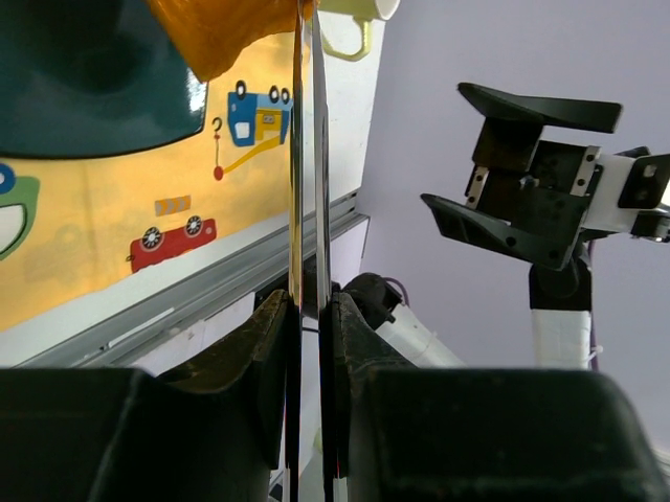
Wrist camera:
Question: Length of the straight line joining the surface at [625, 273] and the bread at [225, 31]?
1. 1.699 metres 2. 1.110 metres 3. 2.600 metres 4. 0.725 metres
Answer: 4.

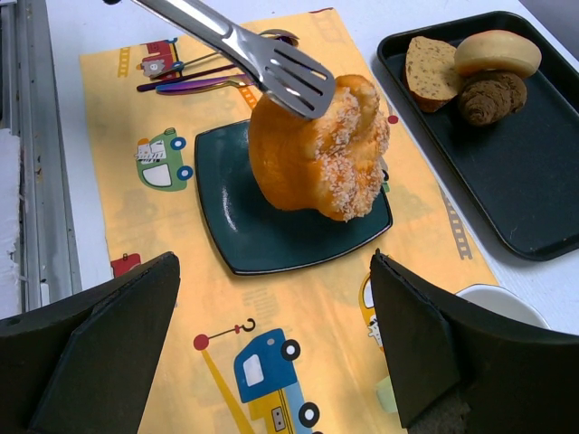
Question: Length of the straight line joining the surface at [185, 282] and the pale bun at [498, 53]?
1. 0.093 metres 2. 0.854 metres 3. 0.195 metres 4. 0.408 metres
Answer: 4.

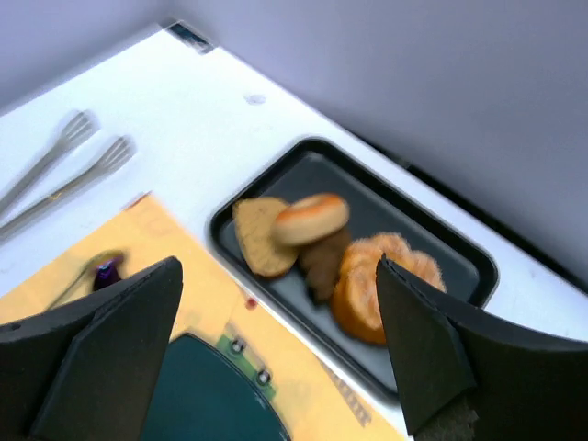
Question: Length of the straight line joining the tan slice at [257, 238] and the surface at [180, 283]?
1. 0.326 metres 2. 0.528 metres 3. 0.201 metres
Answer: 1.

